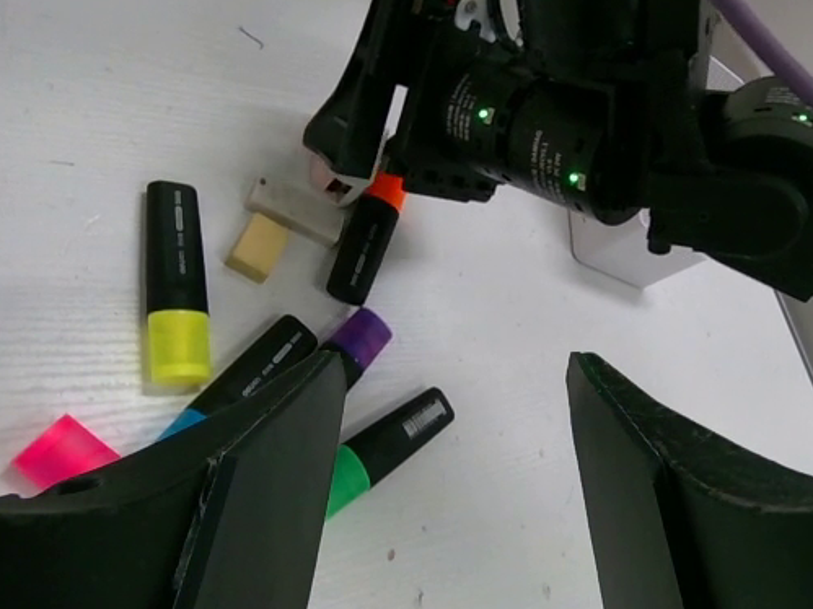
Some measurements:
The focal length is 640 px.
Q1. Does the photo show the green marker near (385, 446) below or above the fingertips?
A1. below

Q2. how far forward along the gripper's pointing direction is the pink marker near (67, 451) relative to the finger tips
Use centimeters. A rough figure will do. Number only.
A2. 3

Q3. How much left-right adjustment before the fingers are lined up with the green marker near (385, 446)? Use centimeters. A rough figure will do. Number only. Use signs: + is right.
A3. -4

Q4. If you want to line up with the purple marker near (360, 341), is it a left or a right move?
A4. left

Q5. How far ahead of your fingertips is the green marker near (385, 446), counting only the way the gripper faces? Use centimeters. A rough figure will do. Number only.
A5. 7

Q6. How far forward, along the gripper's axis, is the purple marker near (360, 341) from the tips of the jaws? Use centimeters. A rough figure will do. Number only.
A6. 12

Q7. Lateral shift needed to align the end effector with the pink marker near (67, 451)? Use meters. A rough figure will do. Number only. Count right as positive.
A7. -0.16

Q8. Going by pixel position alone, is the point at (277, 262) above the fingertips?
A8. yes

